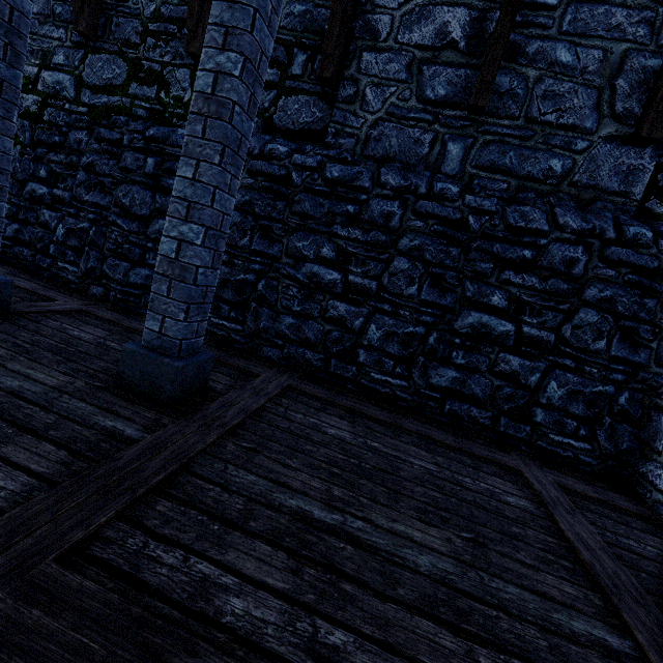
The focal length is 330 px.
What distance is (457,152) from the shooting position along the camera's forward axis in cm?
434

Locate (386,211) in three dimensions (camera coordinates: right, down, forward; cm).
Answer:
(71, -154, 427)

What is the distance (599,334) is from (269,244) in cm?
419

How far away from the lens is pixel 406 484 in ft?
8.50

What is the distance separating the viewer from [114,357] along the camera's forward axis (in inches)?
130

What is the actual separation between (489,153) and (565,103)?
98 centimetres

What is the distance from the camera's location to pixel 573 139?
13.3 feet

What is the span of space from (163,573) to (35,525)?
1.88 feet

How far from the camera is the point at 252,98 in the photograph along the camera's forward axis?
2568 mm

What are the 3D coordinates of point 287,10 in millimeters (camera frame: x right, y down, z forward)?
(-628, -4571, 4727)

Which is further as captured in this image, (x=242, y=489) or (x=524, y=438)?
(x=524, y=438)

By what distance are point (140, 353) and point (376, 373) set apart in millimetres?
2701

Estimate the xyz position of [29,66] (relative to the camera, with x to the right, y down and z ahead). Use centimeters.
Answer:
(-522, -457, 573)

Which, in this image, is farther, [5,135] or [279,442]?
[5,135]

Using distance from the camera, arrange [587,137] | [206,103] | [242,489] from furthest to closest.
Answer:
[587,137], [206,103], [242,489]

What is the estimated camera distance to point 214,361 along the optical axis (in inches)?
159

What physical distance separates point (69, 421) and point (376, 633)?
216cm

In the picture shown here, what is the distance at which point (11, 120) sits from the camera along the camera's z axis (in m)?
3.18

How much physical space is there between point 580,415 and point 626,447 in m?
0.59

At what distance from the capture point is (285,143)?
15.5ft

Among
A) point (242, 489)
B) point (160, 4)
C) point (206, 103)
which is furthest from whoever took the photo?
point (160, 4)

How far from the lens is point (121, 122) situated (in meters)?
5.39
